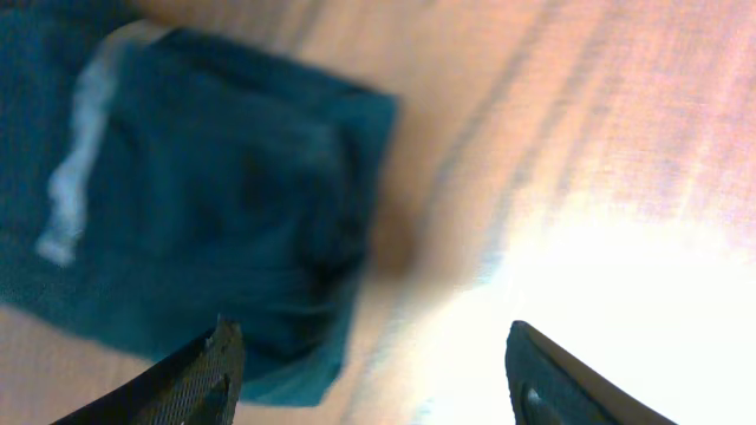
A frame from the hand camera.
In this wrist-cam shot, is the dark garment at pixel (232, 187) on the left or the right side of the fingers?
left
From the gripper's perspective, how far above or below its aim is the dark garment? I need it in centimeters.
up: 3.4 cm
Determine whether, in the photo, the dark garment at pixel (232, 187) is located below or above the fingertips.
above
